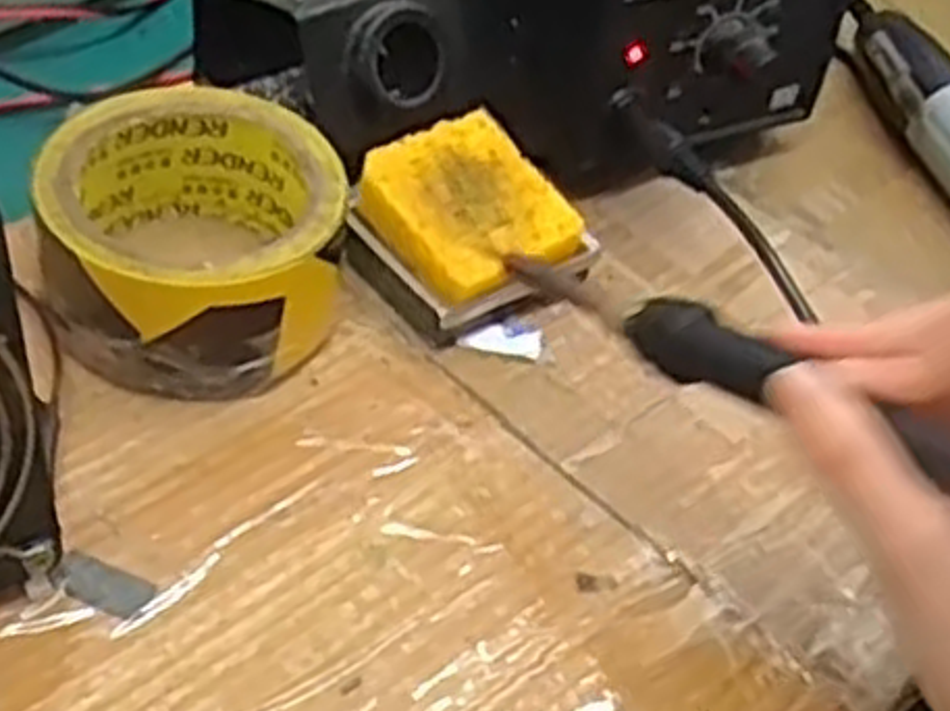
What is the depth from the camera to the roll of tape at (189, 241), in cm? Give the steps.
Edges: (32, 209), (349, 209)
Actual size across the line of sight ≈ 10.2 cm
Size in pixels = 349 - 32 = 317 px
Focal length ≈ 1340 px
Depth = focal length * actual size / size in pixels = 1340 * 10.2 / 317 = 43.1 cm
